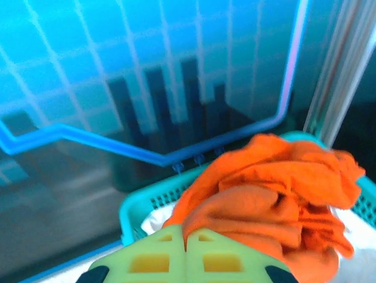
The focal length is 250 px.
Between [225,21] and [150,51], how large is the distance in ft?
0.292

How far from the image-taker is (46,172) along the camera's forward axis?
31.1 cm

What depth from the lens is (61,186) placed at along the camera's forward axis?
1.095ft

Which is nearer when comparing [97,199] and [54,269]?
[97,199]

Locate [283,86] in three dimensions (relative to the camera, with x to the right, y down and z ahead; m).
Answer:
(0.141, -0.081, 0.375)

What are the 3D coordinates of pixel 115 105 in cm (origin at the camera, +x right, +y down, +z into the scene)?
(-8.4, -4.2, 29.2)

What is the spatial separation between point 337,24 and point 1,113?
413 millimetres

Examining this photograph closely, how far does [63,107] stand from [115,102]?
2.23 inches

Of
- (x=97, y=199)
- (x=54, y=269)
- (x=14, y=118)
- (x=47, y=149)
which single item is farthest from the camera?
(x=54, y=269)

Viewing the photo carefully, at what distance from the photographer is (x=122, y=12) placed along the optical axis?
0.235 meters

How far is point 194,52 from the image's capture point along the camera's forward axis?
28.7 cm

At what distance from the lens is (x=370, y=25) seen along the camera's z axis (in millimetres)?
317

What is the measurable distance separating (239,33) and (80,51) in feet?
0.574

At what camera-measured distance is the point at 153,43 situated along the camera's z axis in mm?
264

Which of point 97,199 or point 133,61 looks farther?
point 97,199

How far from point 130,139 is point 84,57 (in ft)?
0.391

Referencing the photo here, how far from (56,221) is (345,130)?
0.481 meters

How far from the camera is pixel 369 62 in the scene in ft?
1.128

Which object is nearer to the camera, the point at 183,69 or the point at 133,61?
the point at 133,61

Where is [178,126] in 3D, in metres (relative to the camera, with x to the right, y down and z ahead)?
(-0.013, -0.021, 0.348)

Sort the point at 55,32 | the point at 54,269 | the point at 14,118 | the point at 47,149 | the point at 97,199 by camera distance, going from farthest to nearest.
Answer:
the point at 54,269
the point at 97,199
the point at 47,149
the point at 14,118
the point at 55,32

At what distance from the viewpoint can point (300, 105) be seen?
41.8 centimetres

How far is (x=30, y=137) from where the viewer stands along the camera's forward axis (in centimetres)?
27.5
